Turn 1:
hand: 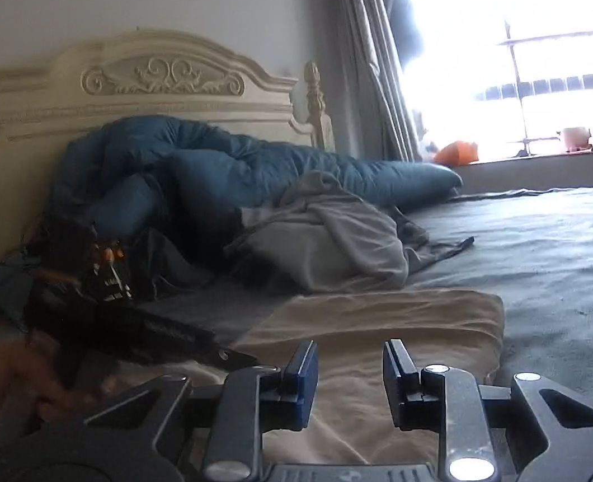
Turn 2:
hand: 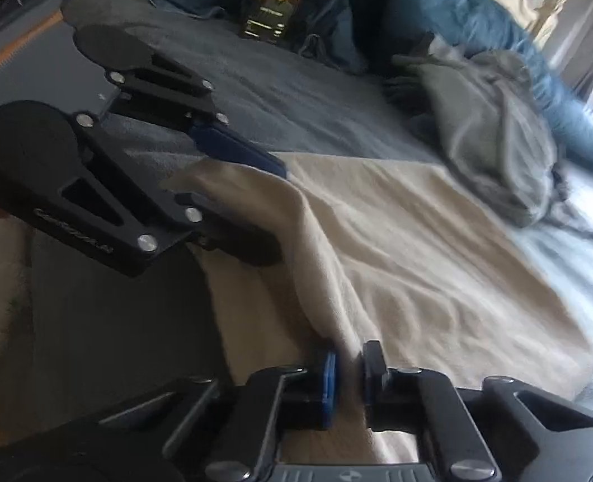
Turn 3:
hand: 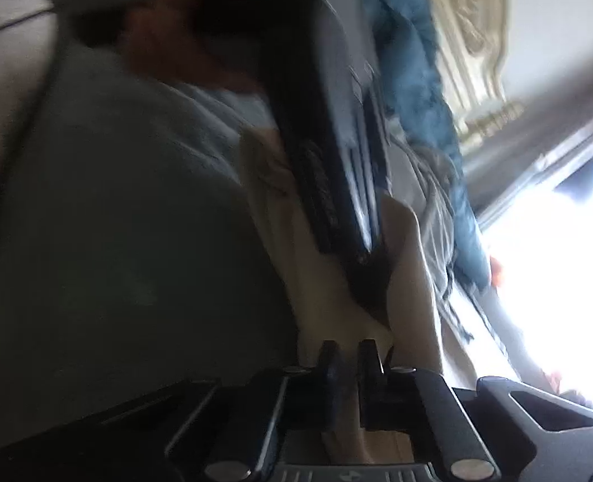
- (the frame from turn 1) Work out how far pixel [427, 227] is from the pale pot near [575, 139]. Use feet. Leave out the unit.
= 5.5
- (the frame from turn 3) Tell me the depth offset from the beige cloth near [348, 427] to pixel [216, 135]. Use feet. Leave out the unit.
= 0.4
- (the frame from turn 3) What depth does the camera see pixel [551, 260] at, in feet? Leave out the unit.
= 7.8
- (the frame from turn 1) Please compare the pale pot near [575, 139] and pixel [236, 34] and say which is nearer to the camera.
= pixel [236, 34]
